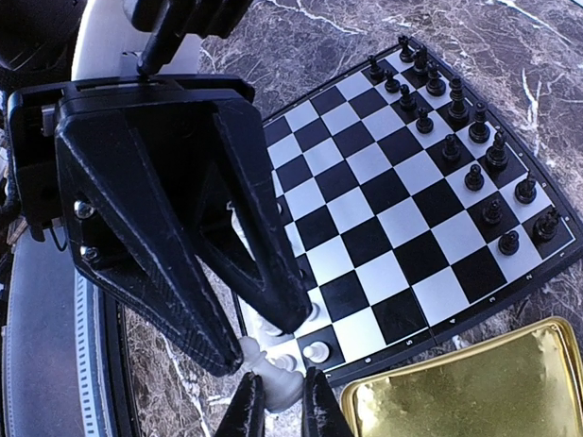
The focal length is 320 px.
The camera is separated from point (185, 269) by 74mm.
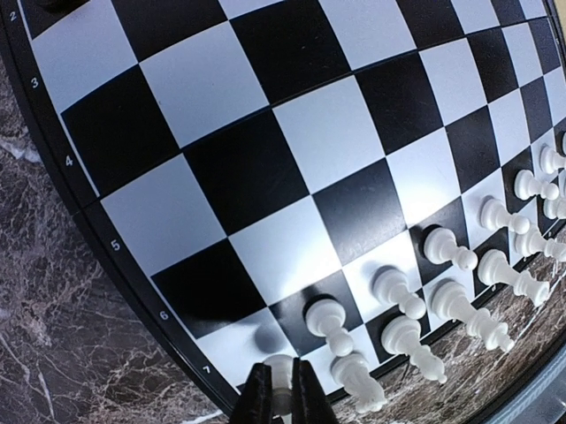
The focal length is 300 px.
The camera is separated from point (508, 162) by 118mm.
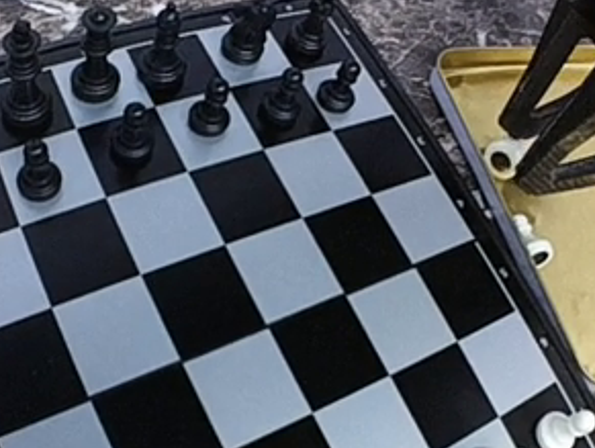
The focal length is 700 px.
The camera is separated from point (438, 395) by 235mm.
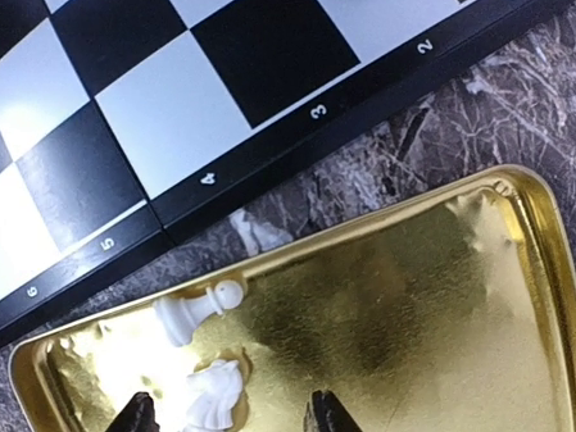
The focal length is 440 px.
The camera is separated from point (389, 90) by 102mm.
